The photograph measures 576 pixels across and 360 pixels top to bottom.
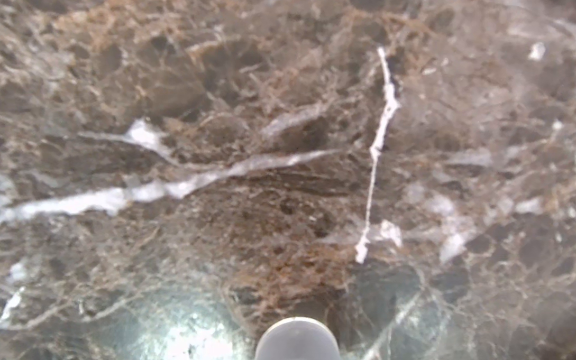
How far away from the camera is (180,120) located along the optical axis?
0.305 feet

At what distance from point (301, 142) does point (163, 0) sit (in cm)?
4.7

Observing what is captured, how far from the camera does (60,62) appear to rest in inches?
3.52

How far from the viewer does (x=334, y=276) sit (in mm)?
104

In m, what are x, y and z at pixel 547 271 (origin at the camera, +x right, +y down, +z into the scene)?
(0.078, 0.026, 0.104)

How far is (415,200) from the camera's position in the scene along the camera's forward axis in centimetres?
9.9

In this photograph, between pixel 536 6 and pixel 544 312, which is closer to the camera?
pixel 536 6

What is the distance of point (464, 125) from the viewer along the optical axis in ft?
0.308

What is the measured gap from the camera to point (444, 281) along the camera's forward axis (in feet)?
0.343

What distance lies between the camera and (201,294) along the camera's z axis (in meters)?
0.104

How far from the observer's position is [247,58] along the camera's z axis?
90 mm

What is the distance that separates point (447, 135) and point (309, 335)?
0.213ft

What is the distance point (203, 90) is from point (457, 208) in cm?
7.6

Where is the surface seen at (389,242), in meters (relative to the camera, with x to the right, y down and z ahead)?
(0.029, 0.017, 0.102)

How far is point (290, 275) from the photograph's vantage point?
0.339 ft

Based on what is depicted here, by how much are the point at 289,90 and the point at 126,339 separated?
83 mm

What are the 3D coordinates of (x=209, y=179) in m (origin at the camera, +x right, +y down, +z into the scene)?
(-0.021, 0.000, 0.097)

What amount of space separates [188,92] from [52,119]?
0.035 meters
